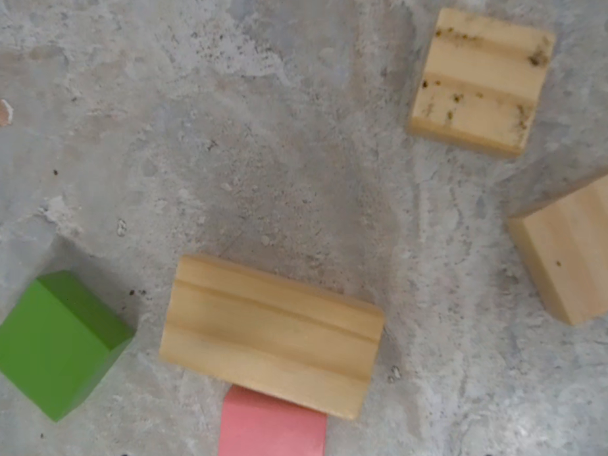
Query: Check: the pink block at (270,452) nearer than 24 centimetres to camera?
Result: Yes.
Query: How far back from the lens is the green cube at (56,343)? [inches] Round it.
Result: 5 inches.
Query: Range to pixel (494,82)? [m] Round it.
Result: 0.12 metres.
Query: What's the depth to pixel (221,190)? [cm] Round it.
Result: 14 centimetres.
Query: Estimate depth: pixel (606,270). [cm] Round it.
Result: 11 centimetres.
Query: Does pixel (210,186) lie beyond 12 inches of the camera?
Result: No.
